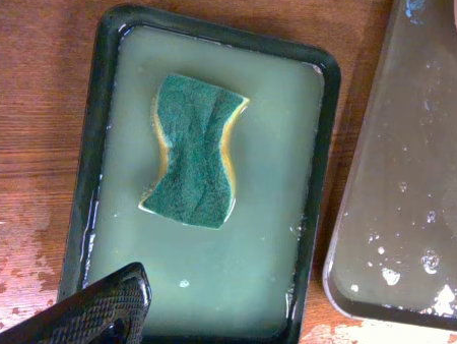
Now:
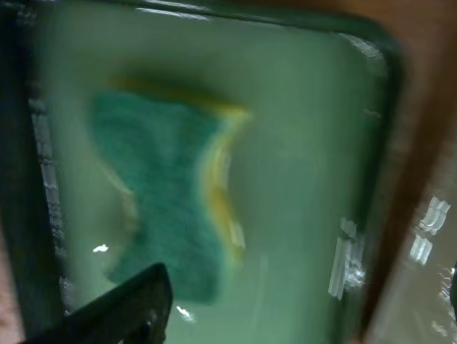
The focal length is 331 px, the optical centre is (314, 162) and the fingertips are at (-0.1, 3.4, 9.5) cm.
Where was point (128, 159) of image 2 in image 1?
[179, 116]
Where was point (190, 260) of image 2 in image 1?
[206, 195]
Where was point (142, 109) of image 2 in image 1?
[196, 85]
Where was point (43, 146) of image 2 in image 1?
[111, 114]
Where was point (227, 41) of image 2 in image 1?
[244, 59]
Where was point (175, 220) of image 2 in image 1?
[200, 163]
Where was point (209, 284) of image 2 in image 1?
[219, 212]
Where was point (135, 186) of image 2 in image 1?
[179, 136]
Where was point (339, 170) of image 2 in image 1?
[302, 142]
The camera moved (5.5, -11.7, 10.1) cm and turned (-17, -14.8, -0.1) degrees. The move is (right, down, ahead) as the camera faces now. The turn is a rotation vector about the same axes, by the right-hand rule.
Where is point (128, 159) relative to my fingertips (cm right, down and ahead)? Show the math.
In image 1: (179, 116)
Lens distortion: small
Without the rotation = (179, 116) rotated by (17, 14.8, 0.1) degrees = (264, 15)
Shift in y = 15 - 159 = -144 px
Pixels from centre = 15 - 162 = -147 px
Depth = (focal length × move down - pixels from centre × move ahead) / shift = (331 × (-11.7) - (-147) × 10.1) / (-144) = (-3872.7 - (-1484.7)) / (-144) = -2388 / (-144) = 16.6 cm
Right of the camera = (x - centre x) × depth / focal length = (128 - 314) × 16.6 / 331 = -9.3 cm
Down from the camera = (y - centre y) × depth / focal length = (159 - 162) × 16.6 / 331 = -0.2 cm
Offset = (right, down, depth) - fingertips = (-9.3, -0.2, 16.6) - (-0.1, 3.4, 9.5) = (-9.2, -3.6, 7.1) cm
Between the fingers? no
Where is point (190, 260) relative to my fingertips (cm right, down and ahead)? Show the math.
In image 1: (206, 195)
Lens distortion: small
Without the rotation = (206, 195) rotated by (17, 14.8, 0.1) degrees = (295, 96)
Shift in y = 96 - 260 = -164 px
Pixels from centre = 96 - 162 = -66 px
Depth = (focal length × move down - pixels from centre × move ahead) / shift = (331 × (-11.7) - (-66) × 10.1) / (-164) = (-3872.7 - (-666.6)) / (-164) = -3206.1 / (-164) = 19.5 cm
Right of the camera = (x - centre x) × depth / focal length = (190 - 314) × 19.5 / 331 = -7.3 cm
Down from the camera = (y - centre y) × depth / focal length = (260 - 162) × 19.5 / 331 = 5.8 cm
Offset = (right, down, depth) - fingertips = (-7.3, 5.8, 19.5) - (-0.1, 3.4, 9.5) = (-7.2, 2.4, 10.0) cm
Between the fingers? no
